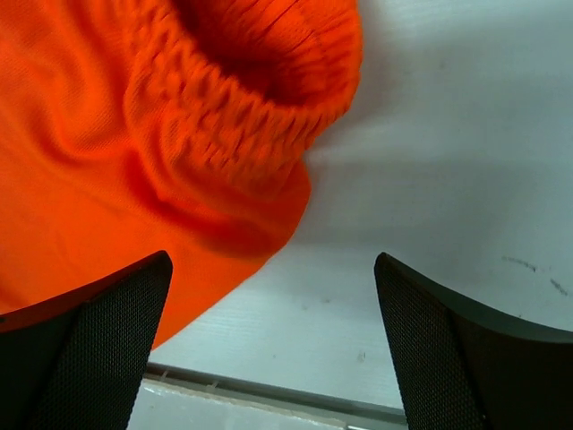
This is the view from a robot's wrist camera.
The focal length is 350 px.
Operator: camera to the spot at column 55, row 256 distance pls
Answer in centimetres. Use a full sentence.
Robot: The spot at column 55, row 256 appears at a camera distance of 26 cm.
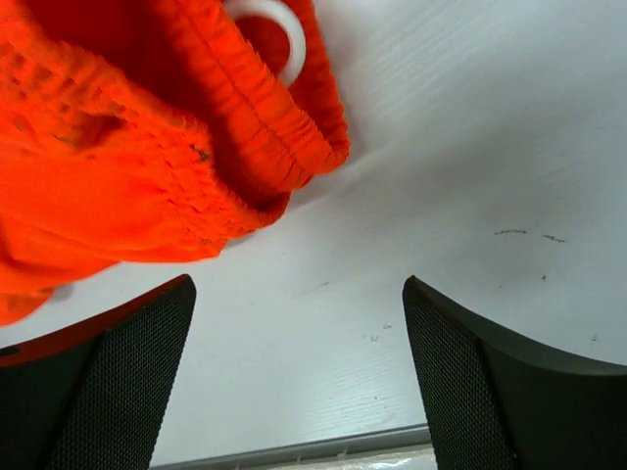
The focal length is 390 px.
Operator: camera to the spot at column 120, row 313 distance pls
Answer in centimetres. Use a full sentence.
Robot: The spot at column 120, row 313 appears at a camera distance of 10 cm.
